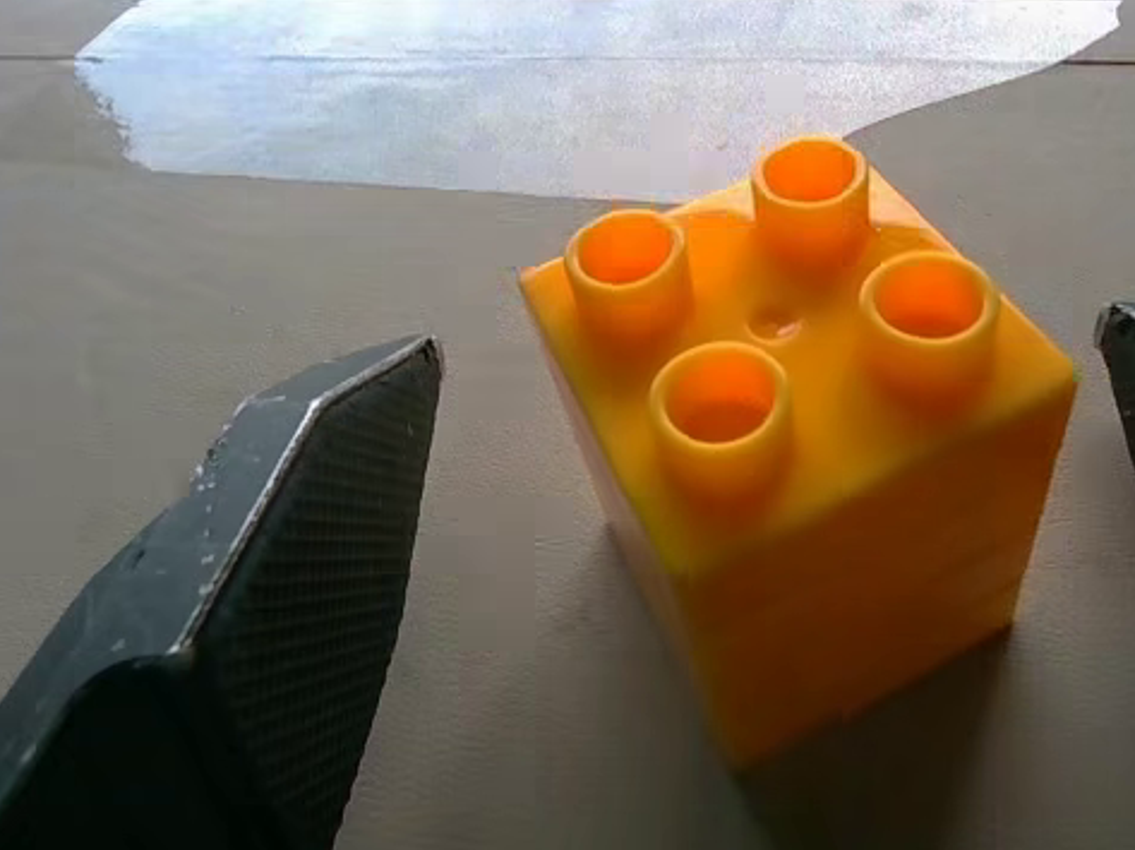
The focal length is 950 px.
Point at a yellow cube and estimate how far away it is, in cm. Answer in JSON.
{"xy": [802, 426], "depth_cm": 7.1}
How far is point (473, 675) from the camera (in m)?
0.095
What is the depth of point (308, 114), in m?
0.183
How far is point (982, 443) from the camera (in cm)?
7.4
